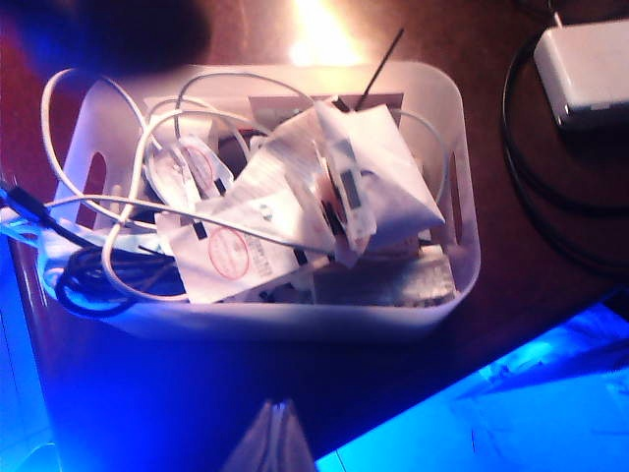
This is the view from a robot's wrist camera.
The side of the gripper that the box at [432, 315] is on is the right.
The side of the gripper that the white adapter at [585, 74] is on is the right.
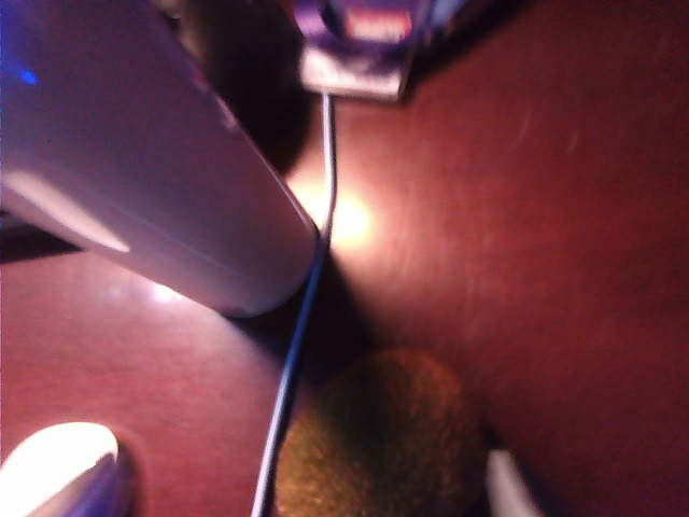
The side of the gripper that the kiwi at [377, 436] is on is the right.
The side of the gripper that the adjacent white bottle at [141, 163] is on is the left.
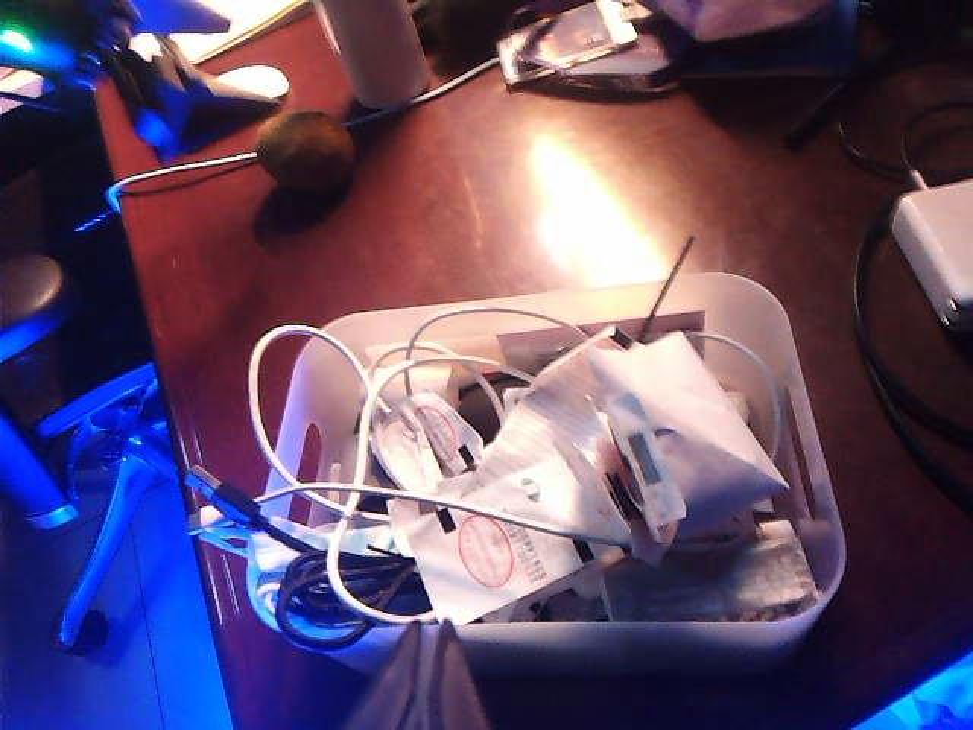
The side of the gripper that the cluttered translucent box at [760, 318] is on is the right.
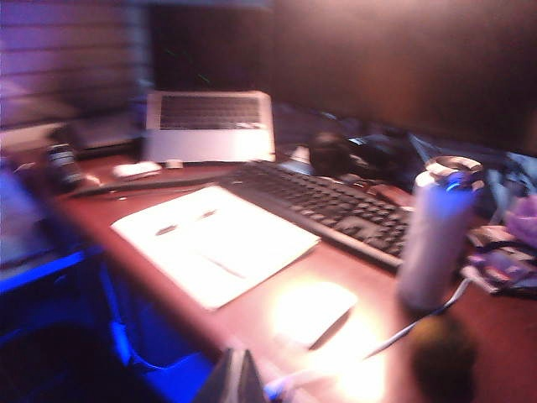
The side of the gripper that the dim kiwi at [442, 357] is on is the right.
